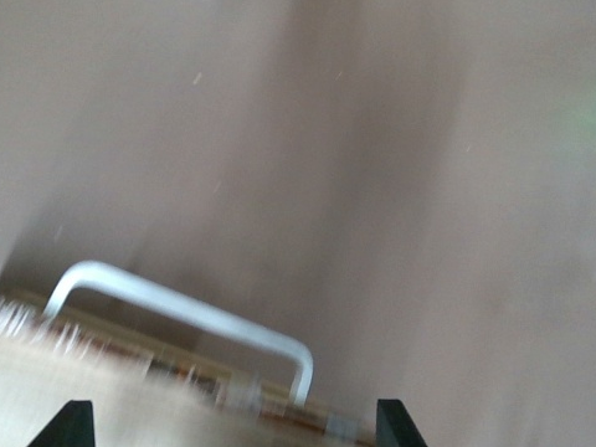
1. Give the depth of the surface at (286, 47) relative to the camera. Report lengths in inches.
About 18.9 in.
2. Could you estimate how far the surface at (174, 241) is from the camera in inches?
About 16.7 in.
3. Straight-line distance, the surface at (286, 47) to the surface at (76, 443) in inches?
About 16.7 in.
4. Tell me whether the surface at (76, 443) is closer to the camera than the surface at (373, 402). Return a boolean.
True
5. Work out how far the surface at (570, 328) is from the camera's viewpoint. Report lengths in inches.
About 22.9 in.
